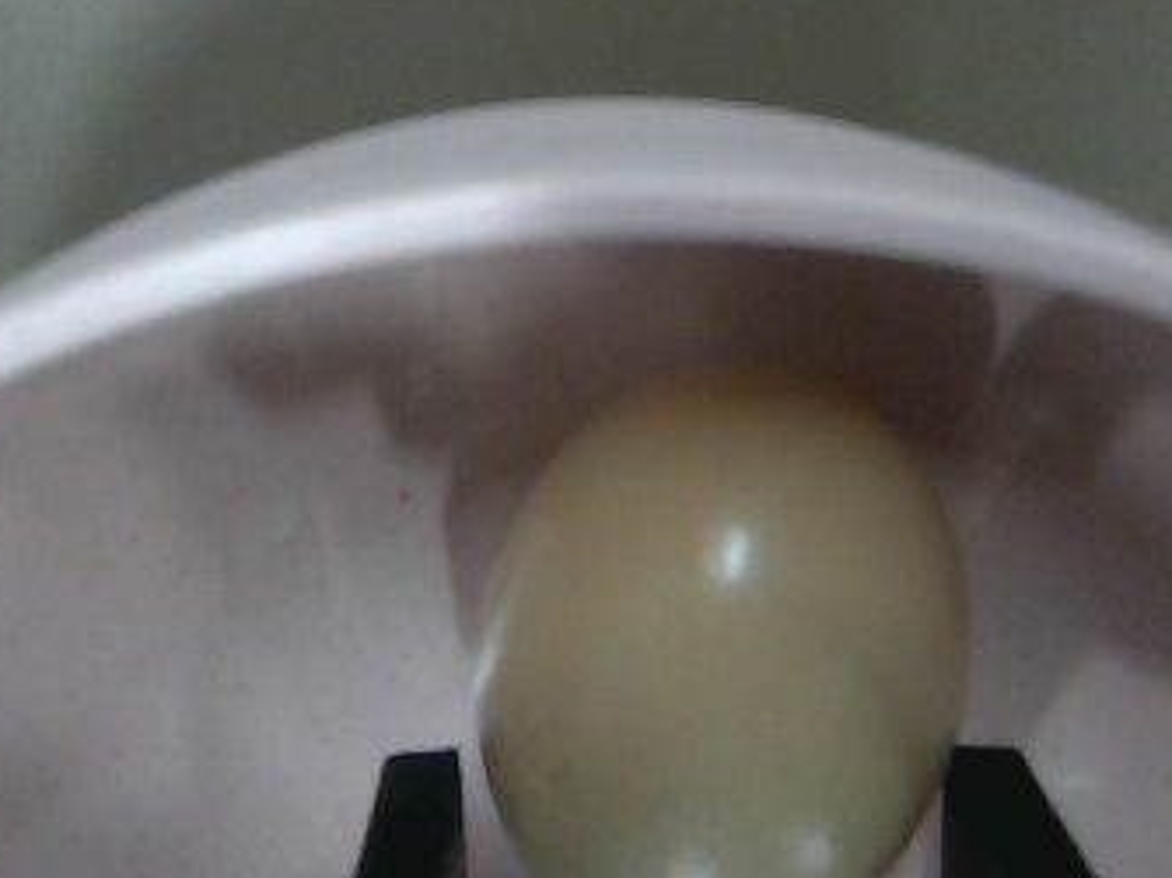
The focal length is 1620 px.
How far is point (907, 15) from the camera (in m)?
0.147
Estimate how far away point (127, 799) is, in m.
0.163
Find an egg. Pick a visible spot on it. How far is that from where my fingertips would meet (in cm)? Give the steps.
Where the fingertips would meet: pixel (698, 850), depth ≈ 16.0 cm
Egg: pixel (722, 655), depth ≈ 12.7 cm
Forward = object depth - fingertip depth = 12.7 - 16.0 = -3.3 cm
Right of the fingertips ≈ -0.1 cm
Down from the fingertips ≈ -2.7 cm
Straight-line distance = √(forward² + right² + down²) = √((-3.3)² + (-0.1)² + (-2.7)²) = 4.3 cm
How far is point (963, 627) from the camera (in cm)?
13.6
